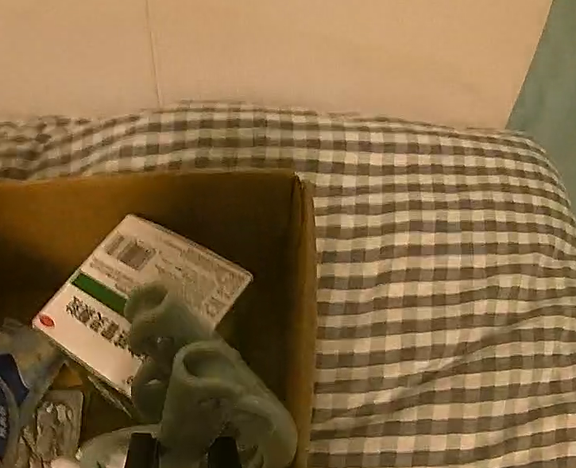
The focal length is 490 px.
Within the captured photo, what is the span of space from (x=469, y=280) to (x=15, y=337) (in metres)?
0.296

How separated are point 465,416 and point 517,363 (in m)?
0.052

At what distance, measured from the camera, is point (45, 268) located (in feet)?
0.919

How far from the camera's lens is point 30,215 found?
0.244 metres

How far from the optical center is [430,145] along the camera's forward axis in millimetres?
378

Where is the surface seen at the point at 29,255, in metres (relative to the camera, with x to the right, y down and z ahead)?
(-0.155, 0.009, 0.268)

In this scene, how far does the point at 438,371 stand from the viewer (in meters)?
0.283

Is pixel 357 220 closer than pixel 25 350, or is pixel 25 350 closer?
pixel 25 350

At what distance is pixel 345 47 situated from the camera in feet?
1.261

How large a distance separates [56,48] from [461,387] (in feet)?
1.313

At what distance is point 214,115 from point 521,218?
9.69 inches

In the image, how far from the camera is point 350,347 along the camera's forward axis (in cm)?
28.9

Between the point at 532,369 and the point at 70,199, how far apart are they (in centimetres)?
29.3

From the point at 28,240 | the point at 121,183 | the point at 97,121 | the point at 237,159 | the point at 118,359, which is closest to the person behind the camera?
the point at 118,359

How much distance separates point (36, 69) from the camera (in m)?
0.380

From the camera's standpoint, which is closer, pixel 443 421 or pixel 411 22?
pixel 443 421

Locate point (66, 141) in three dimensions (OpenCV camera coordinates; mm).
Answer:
(-175, -81, 368)

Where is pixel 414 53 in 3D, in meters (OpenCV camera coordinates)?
(0.111, -0.153, 0.387)

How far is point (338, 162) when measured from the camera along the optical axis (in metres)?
0.357

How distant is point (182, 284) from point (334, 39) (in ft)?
0.853

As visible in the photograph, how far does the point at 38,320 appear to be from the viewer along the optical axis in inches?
7.86

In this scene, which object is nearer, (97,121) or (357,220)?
(357,220)

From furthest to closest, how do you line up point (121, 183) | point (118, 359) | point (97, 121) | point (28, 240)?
point (97, 121)
point (28, 240)
point (121, 183)
point (118, 359)
